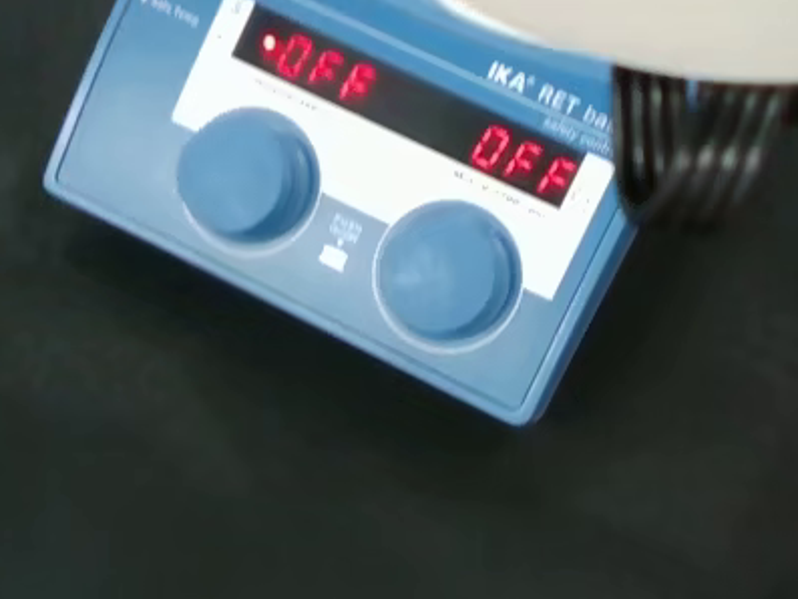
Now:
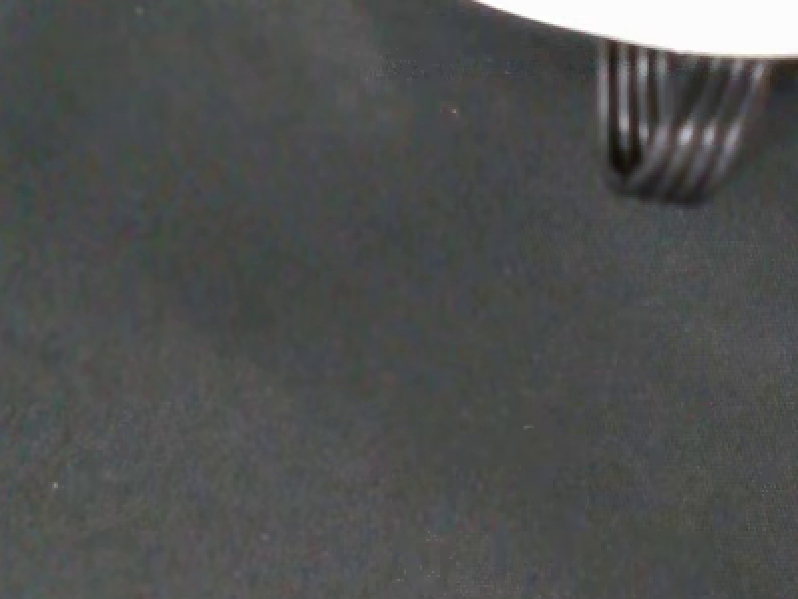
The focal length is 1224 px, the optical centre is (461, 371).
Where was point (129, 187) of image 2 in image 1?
[66, 572]
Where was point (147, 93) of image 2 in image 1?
[75, 505]
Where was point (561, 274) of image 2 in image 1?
[376, 589]
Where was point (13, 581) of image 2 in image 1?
out of view
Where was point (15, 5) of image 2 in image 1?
out of view
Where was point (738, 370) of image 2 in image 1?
out of view
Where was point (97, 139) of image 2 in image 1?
[41, 542]
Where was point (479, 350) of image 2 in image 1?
out of view
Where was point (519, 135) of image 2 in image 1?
[336, 500]
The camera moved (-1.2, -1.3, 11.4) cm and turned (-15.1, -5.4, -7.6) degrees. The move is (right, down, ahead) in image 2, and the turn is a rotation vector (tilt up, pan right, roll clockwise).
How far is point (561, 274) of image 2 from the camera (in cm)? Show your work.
Match in image 1: (376, 589)
Lens distortion: small
Without the rotation = (376, 589) rotated by (15.1, 5.4, 7.6) degrees = (486, 259)
Shift in x = 486 - 561 = -75 px
Pixels from centre = 486 - 461 = 25 px
Depth = (focal length * move right - pixels from centre * move ahead) / shift = (1224 * (-1.2) - 25 * 11.4) / (-75) = (-1468.8 - 285) / (-75) = -1753.8 / (-75) = 23.4 cm
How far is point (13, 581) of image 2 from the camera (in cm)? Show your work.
Match in image 1: out of view, so can't triangulate
Estimated depth ≈ 24.7 cm
